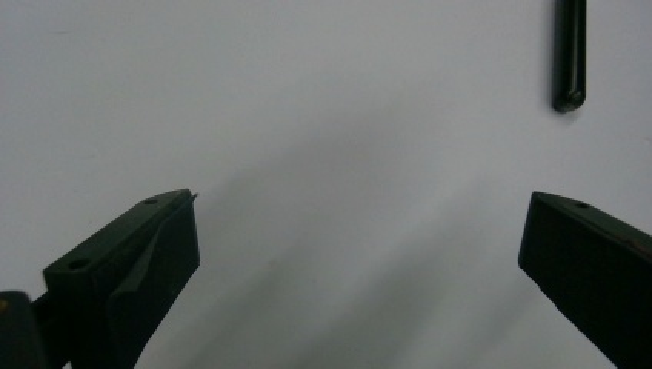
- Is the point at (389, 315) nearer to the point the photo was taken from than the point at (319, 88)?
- Yep
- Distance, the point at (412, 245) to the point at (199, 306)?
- 8 cm
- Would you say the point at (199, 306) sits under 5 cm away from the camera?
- Nope
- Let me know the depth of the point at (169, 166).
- 14 cm
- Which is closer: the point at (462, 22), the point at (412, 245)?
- The point at (412, 245)
